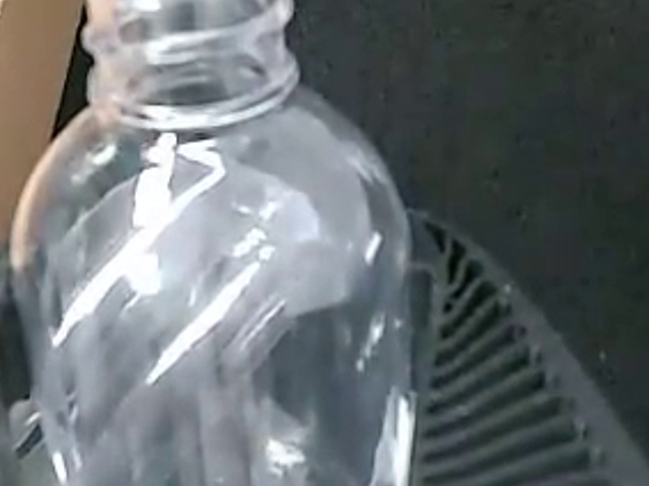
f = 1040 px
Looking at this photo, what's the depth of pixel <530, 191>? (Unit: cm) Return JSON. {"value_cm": 20.2}
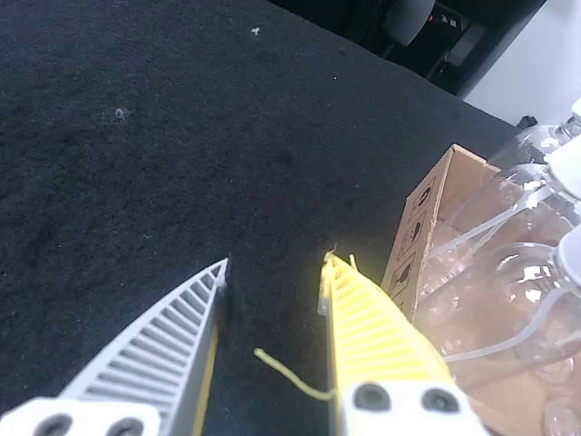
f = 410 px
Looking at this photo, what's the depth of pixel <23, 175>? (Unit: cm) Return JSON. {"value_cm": 20.2}
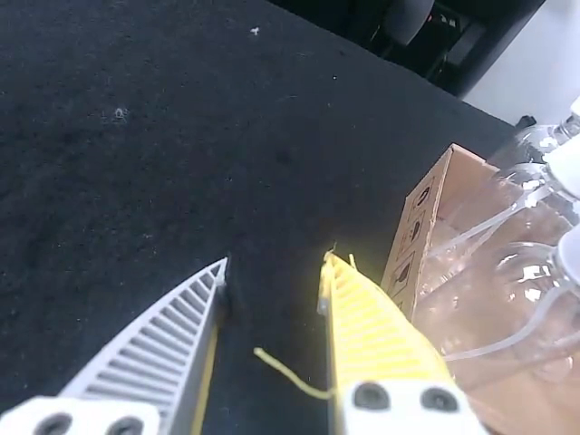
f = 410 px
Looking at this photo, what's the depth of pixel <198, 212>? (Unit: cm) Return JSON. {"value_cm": 21.9}
